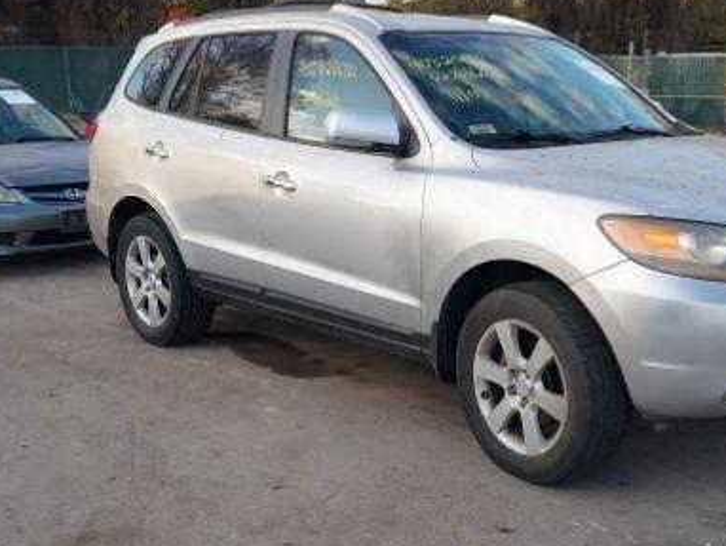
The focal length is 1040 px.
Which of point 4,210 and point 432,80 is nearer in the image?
point 432,80

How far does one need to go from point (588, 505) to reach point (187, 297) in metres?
2.80

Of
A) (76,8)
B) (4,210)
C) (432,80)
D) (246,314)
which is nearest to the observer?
(432,80)

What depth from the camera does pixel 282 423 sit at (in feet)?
15.6

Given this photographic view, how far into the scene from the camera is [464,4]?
35.9 m

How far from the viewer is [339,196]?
180 inches

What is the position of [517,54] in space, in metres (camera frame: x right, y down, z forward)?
(0.74, -1.03, 4.98)

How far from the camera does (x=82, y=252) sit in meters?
9.13

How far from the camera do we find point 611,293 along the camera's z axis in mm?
3524

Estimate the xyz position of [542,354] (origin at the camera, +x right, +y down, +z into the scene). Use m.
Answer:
(0.66, 0.30, 3.81)

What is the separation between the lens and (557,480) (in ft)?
12.6

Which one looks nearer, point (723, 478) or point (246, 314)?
point (723, 478)

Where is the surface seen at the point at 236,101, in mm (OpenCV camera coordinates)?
(-626, -851, 5364)

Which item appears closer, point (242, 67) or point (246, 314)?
point (242, 67)

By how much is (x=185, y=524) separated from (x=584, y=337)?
1.57 meters

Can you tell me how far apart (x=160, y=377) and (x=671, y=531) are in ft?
9.56

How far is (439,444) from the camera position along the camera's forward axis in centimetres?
444

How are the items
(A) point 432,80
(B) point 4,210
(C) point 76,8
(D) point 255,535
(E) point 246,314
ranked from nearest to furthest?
(D) point 255,535
(A) point 432,80
(E) point 246,314
(B) point 4,210
(C) point 76,8

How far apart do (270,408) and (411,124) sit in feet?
5.04

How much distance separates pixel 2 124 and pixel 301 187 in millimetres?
5193

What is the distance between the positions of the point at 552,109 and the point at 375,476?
182 cm

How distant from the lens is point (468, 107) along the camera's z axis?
4.44 metres

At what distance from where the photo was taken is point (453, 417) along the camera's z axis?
4.76m
